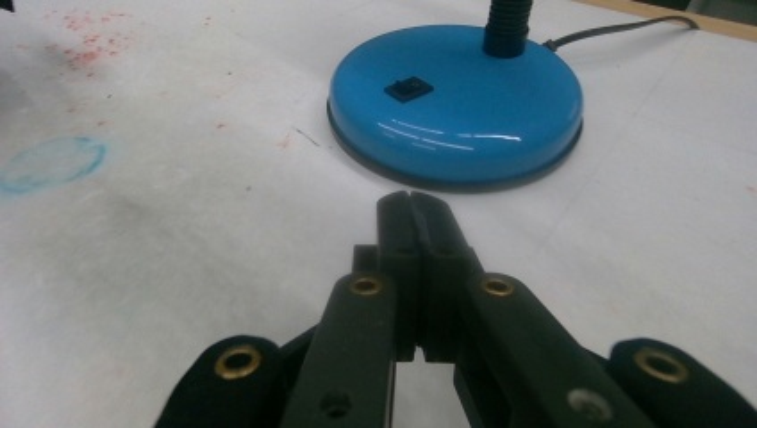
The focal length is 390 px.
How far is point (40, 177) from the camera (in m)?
0.195
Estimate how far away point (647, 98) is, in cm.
23.7
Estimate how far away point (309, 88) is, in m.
0.252
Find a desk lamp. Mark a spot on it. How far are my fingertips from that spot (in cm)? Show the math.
Where the fingertips would meet: pixel (408, 236), depth ≈ 11.2 cm
Desk lamp: pixel (456, 102), depth ≈ 19.0 cm
Forward = object depth - fingertip depth = 19.0 - 11.2 = 7.8 cm
Right of the fingertips ≈ 3.0 cm
Down from the fingertips ≈ -6.1 cm
Total distance = √(forward² + right² + down²) = √(7.8² + 3.0² + (-6.1)²) = 10.3 cm
